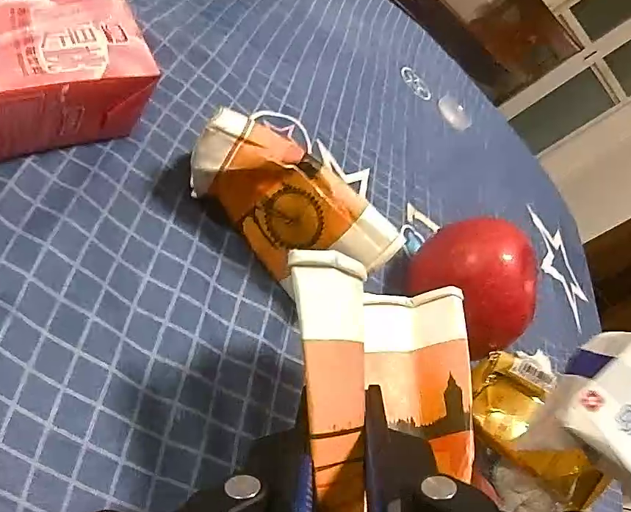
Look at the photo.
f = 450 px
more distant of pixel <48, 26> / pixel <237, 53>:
pixel <237, 53>
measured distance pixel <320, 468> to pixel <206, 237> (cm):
12
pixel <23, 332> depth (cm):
12
